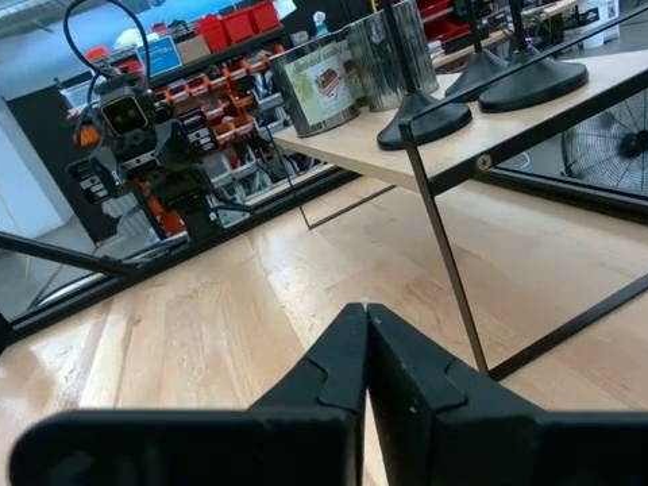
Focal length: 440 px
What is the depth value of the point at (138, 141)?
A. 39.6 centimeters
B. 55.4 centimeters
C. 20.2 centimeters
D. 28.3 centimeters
B.
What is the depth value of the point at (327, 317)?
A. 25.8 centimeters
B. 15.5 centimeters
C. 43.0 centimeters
C.
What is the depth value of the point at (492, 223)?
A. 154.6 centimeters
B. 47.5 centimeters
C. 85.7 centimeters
B.
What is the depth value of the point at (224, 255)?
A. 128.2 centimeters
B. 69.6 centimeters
B.
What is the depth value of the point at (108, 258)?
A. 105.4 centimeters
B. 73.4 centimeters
B.
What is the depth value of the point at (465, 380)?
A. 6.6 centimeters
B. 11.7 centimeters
A.
